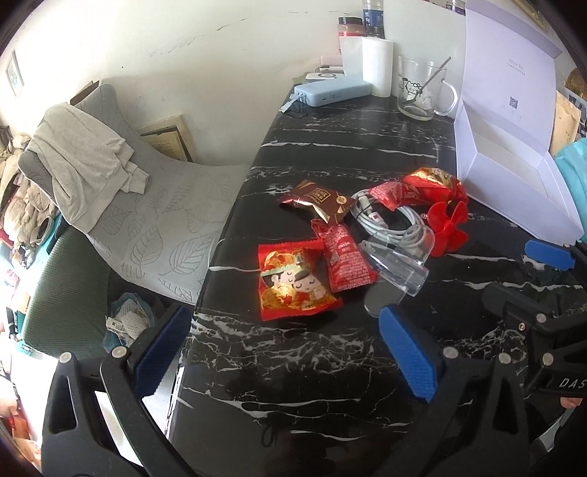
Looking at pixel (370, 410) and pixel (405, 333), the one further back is pixel (370, 410).
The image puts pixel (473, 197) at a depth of 20 cm.
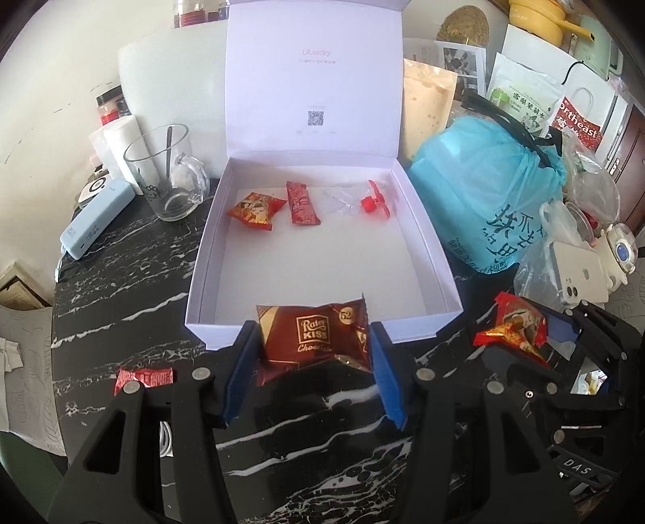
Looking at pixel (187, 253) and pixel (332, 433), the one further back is pixel (187, 253).
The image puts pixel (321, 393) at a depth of 19 cm.
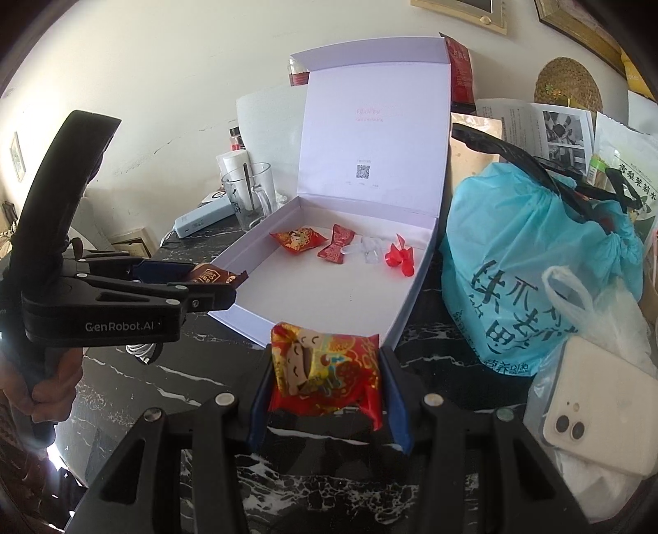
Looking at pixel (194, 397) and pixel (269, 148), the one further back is pixel (269, 148).
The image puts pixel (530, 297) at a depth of 13 cm.
